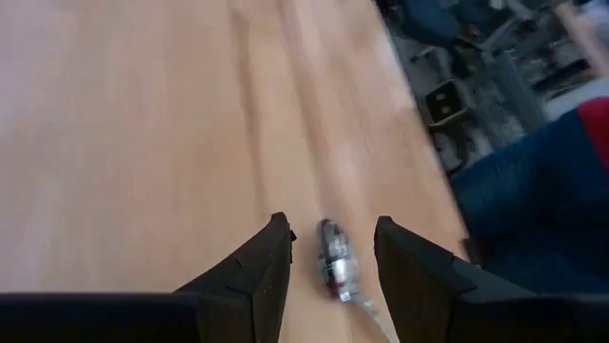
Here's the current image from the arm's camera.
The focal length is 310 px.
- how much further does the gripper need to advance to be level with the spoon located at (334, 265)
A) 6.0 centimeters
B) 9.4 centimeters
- A) 6.0 centimeters
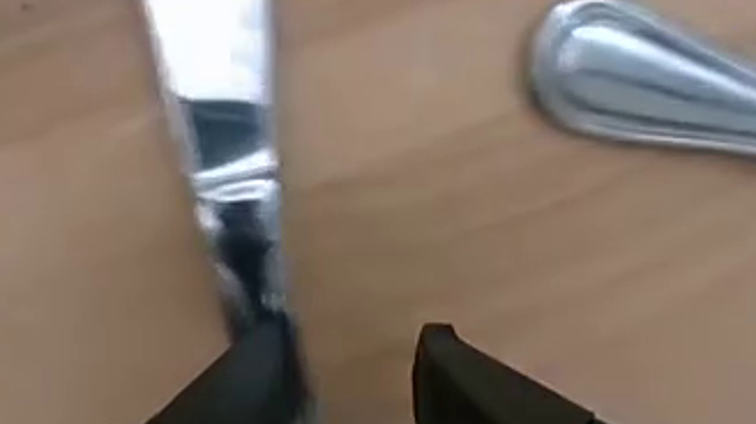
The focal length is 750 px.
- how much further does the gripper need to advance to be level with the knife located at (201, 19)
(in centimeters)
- 1.7 centimeters
